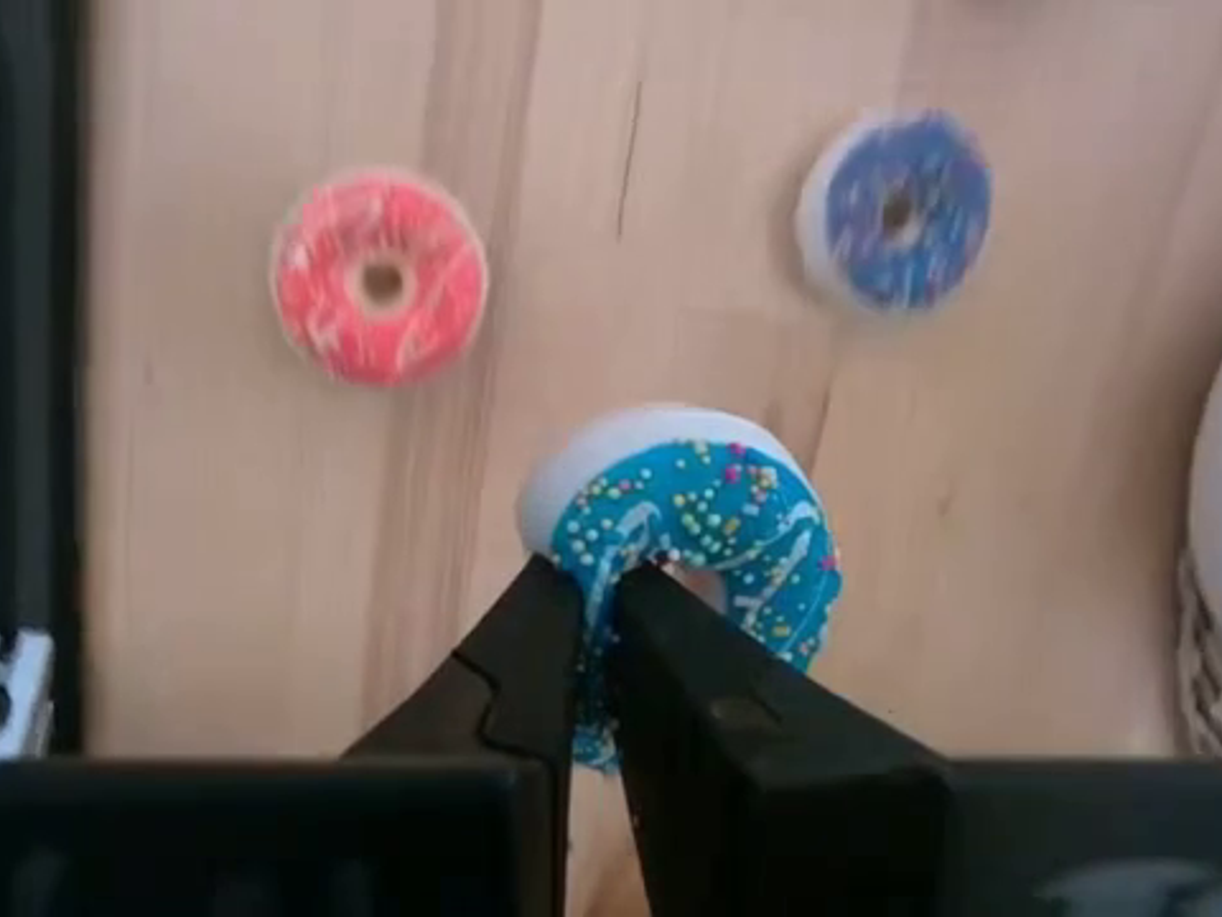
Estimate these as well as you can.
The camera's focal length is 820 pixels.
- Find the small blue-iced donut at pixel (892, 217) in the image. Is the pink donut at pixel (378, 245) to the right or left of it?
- left
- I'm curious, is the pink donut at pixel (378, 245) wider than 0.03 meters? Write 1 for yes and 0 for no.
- 1
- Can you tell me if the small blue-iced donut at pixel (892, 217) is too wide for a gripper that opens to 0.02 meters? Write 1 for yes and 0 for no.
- 1
